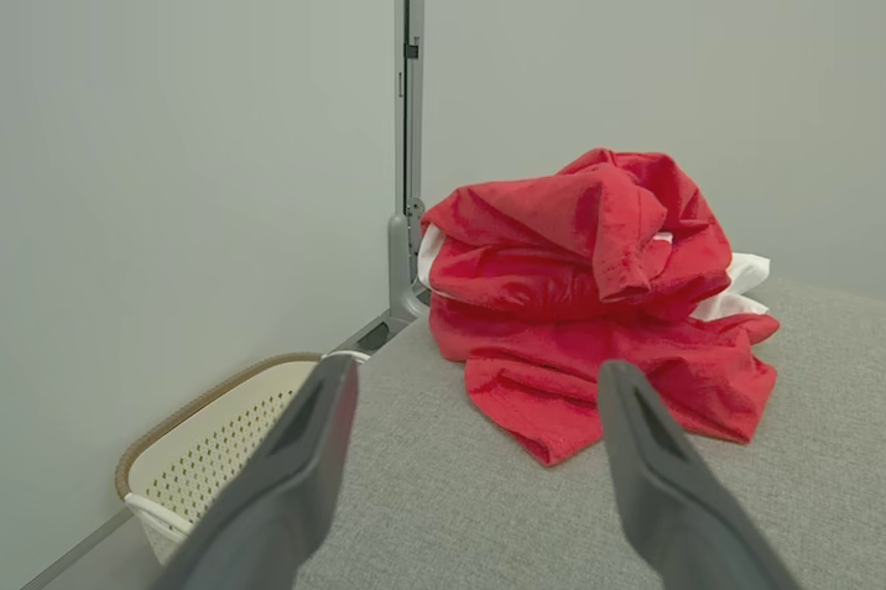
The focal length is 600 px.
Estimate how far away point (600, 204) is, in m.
0.312
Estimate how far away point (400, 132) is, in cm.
94.0
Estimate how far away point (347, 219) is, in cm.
87.6
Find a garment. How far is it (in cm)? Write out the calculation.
Position in the image: (561, 287)
Edges: (430, 323), (727, 289)
Apparent span = √((727 − 430)² + (323 − 289)²) = 299 px
Actual span ≈ 19.8 cm
Distance = focal length × actual span / apparent span = 600 × 19.8 / 299 = 39.7 cm
